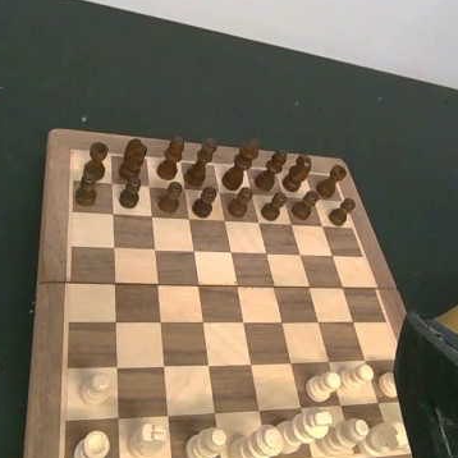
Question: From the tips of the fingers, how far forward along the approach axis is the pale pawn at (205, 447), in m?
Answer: ~0.113 meters.

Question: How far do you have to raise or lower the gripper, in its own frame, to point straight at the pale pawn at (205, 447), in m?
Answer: Down by 0.187 meters.

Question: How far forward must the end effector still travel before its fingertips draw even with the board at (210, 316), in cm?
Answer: ~20.4 centimeters.

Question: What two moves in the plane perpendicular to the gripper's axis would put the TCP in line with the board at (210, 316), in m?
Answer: Right by 0.009 meters, down by 0.174 meters.

